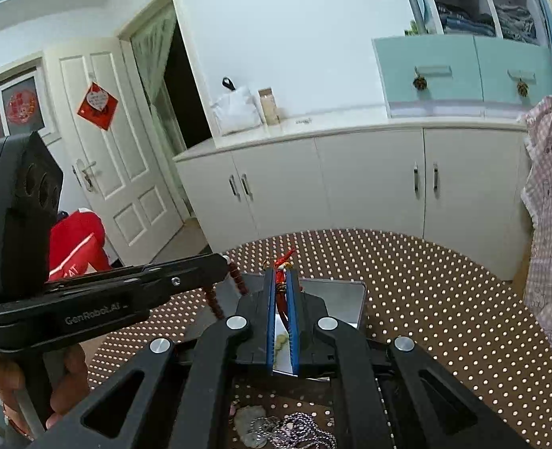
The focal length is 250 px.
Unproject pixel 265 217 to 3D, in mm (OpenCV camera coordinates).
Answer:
(-47, -33, 1113)

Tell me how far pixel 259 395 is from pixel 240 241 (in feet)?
3.657

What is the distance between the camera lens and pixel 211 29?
1127mm

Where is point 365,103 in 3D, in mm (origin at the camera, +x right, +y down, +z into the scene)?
(437, -589, 1053)

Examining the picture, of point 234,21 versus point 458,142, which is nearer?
point 458,142

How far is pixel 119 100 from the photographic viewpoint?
1556 mm

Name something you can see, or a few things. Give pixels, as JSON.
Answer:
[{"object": "silver chain", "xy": [308, 434]}]

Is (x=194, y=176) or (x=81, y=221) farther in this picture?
(x=194, y=176)

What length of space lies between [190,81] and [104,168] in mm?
988

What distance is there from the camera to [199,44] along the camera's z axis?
3.986 feet

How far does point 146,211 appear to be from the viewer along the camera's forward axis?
6.184 feet

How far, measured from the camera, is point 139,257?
1.762m

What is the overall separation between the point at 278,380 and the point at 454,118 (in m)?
0.859

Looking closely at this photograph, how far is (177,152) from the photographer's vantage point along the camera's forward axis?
2235 mm

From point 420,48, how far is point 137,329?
3.318 feet

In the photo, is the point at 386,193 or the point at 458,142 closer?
the point at 458,142

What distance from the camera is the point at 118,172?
5.282ft

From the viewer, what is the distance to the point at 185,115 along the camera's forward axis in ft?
6.727
